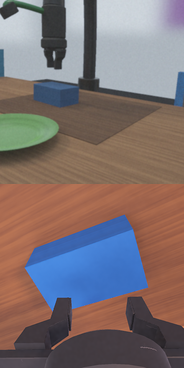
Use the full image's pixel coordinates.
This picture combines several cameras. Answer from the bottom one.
1. Which sits closer to the camera, the point at (23, 321) or the block @ (89, 264), in this frame?
the block @ (89, 264)
2. depth of the point at (174, 283)
0.246 m
3. What depth would a depth sensor at the camera report for the point at (51, 245)?
0.202 m
4. How far is the point at (58, 248) away from the block @ (89, 264)?
0.035 m
5. How far away does the point at (58, 248) sit from the point where this was shot?
0.188 m
6. Could you tell me how far apart the point at (51, 245) and the point at (112, 291) really are?
0.078 m
7. depth from camera for the point at (160, 217)
0.201 m
8. Quick one: depth of the point at (112, 291)?
0.195 m
